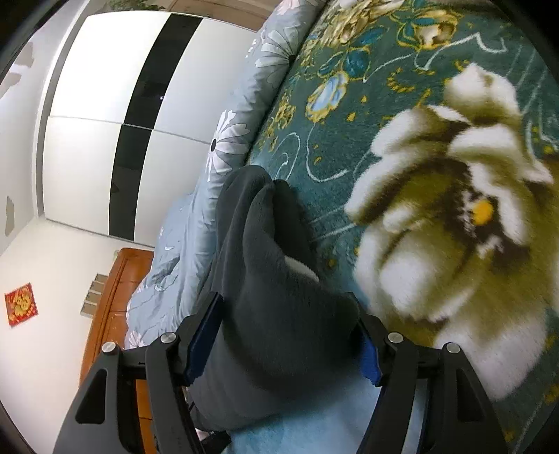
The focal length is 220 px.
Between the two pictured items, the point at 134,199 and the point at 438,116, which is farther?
the point at 134,199

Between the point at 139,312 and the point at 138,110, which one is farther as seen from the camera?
the point at 138,110

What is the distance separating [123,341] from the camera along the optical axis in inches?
33.80

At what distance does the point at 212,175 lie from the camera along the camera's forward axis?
45.8cm

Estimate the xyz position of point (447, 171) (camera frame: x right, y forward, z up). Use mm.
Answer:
(81, 75, 33)

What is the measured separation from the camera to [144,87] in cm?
107.5

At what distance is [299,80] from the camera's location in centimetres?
27.7

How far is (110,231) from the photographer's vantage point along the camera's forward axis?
1.61 meters

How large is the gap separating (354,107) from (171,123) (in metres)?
1.67

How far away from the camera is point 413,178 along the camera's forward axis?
0.09 meters

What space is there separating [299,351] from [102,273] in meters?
1.91

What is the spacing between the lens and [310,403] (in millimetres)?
105

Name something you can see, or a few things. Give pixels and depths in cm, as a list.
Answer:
- garment (272, 296): 9.7 cm
- flowered quilt (223, 146): 42.1 cm

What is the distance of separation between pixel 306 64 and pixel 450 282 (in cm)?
36.6

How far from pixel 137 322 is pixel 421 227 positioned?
106.9 cm

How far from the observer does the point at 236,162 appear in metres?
0.44

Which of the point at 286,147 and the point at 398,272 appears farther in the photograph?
the point at 286,147

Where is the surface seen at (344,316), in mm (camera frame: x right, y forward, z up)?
(30, 90, -35)
